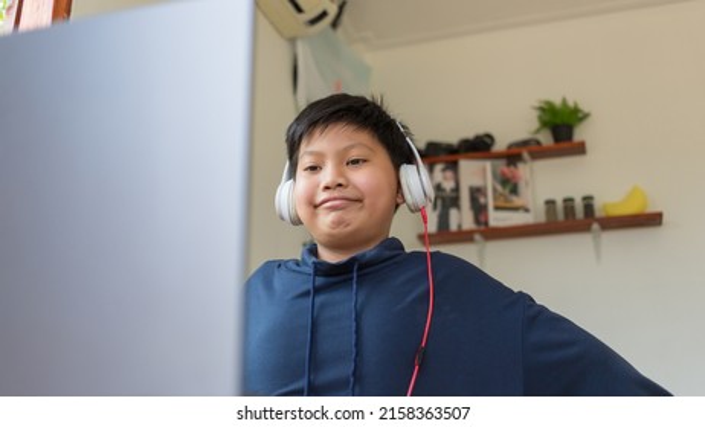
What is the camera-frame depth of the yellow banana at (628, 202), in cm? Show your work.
Edges: (602, 205), (648, 200)
Real size across the line of sight ≈ 15.7 cm
Size in pixels = √((648 − 602)² + (205 − 200)²) = 46 px
Focal length ≈ 640 px
Distance from the camera = focal length × real size / size in pixels = 640 × 15.7 / 46 = 218.4 cm
